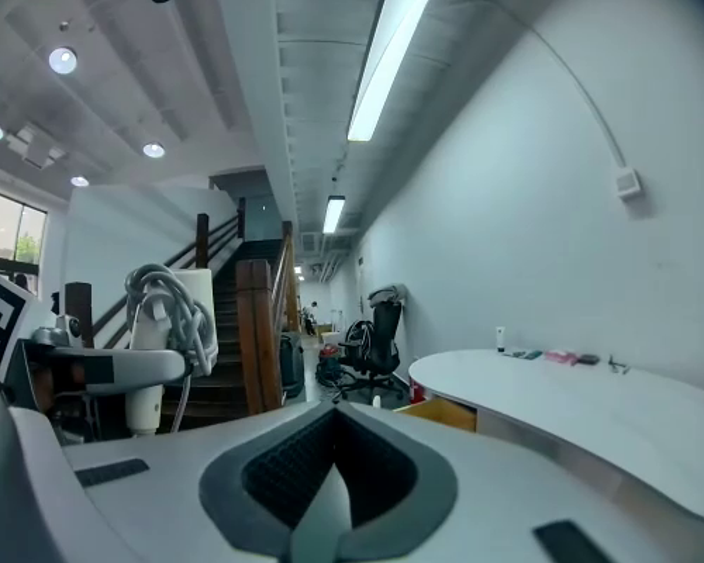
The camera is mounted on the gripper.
Pixel column 313, row 287 closer than the hair dryer near column 156, row 317? (yes/no)
no
From pixel column 423, row 289, how far is the hair dryer near column 156, row 317?
around 1.85 m
I'm trying to tell which is farther from the camera, pixel column 252, row 320 or pixel column 434, row 204.
pixel column 434, row 204
distance camera pixel column 306, row 203
around 2.93 m
Pixel column 423, row 289 — depth?
around 1.81 m
How far is pixel column 454, row 140 from me, looking through this camera?
around 1.22 m
I'm wondering how far pixel column 252, row 320 is from pixel column 306, row 203.
around 2.39 m
